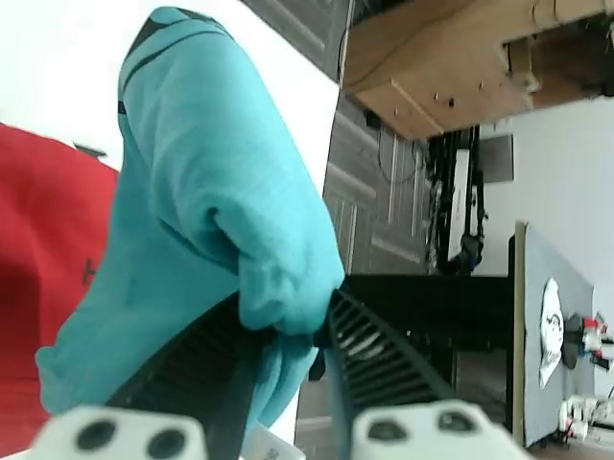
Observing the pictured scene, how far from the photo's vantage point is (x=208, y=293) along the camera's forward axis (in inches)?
4.89

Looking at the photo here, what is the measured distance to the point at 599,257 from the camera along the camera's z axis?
6.332 feet

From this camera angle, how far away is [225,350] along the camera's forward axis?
104 millimetres

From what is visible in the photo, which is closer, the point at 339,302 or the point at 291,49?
the point at 339,302

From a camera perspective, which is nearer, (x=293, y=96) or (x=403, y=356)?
(x=403, y=356)

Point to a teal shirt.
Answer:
[210,191]

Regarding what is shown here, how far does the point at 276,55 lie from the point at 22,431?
386mm

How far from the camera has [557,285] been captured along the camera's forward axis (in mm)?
1260

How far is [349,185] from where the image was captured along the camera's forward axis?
5.671 feet

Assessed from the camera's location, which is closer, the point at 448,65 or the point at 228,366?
the point at 228,366

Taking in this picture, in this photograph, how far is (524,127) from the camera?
2196mm

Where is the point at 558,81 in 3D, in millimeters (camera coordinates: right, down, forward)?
(952, -585, 1707)

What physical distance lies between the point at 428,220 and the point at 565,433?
3.788ft

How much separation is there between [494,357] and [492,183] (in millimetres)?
861

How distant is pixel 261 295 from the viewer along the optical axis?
10.9 centimetres

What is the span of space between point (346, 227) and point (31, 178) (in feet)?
4.869

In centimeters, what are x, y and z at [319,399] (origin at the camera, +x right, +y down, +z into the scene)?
(1.1, 59.7, 153.1)

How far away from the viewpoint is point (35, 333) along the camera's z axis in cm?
22.0
